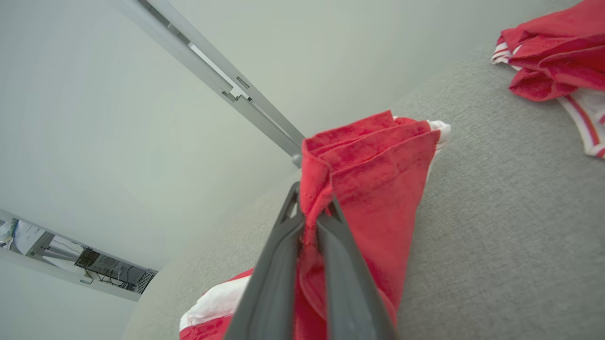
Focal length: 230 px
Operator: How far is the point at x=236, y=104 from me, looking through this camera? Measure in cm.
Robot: 60.9 cm
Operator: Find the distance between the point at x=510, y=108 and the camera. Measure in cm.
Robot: 20.6 cm
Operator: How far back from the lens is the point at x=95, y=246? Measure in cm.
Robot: 98.3 cm
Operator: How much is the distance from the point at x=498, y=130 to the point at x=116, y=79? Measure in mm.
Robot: 753 mm
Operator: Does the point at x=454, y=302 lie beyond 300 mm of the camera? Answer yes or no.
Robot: no
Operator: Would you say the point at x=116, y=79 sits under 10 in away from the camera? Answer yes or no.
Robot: no
